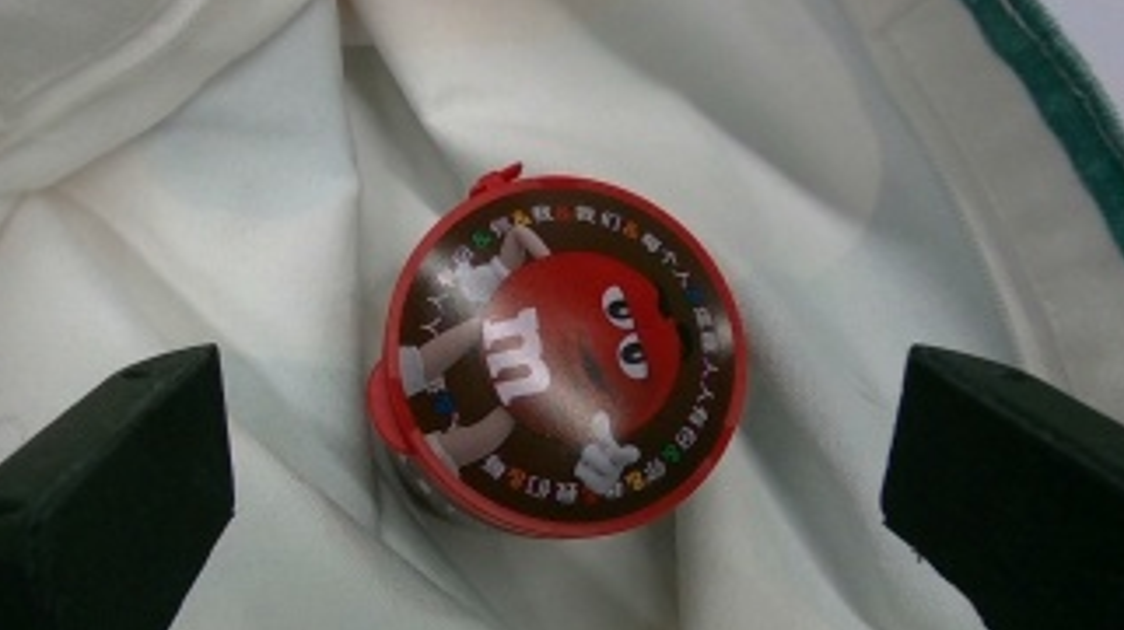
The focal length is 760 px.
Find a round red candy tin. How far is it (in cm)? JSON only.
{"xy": [558, 379], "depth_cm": 12.7}
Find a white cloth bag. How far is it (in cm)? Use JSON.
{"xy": [103, 166], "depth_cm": 17.6}
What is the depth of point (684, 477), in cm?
12.8
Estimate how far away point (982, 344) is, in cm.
16.0
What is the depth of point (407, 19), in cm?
18.8
